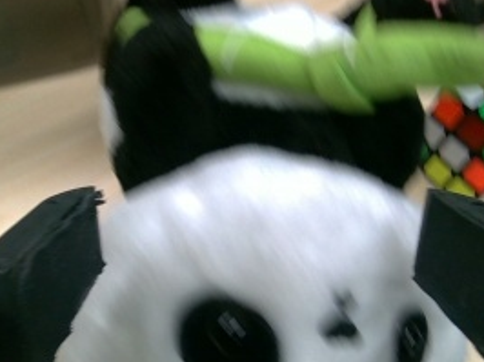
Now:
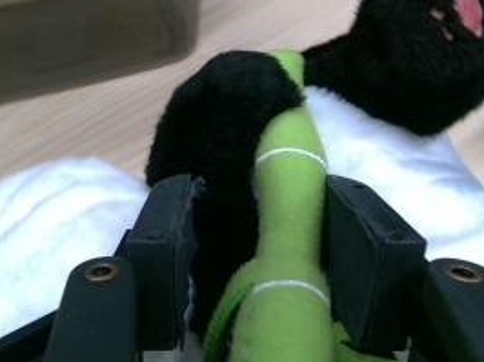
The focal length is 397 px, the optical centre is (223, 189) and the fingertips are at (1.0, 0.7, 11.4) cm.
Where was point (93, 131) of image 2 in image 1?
[2, 137]
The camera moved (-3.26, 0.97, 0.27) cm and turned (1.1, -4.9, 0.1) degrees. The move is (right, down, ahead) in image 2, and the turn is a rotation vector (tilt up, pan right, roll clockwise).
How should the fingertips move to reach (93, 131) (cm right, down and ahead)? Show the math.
In image 1: (2, 137)
Lens distortion: small
Without the rotation = (2, 137) rotated by (-1.1, 4.9, -0.1) degrees = (45, 147)
Disparity in x = 45 − 93 = -48 px
Pixels from centre = 45 − 223 = -178 px
Depth = (focal length × move right − pixels from centre × move ahead) ÷ disparity = (397 × (-3.26) − (-178) × 0.27) ÷ (-48) = (-1294.22 − (-48.06)) ÷ (-48) = -1246.16 ÷ (-48) = 26.0 cm
Right of the camera = (x − centre x) × depth ÷ focal length = (93 − 223) × 26.0 ÷ 397 = -8.5 cm
Down from the camera = (y − centre y) × depth ÷ focal length = (131 − 189) × 26.0 ÷ 397 = -3.8 cm
Offset = (right, down, depth) − fingertips = (-8.5, -3.8, 26.0) − (1.0, 0.7, 11.4) = (-9.5, -4.5, 14.6) cm
Between the fingers? no
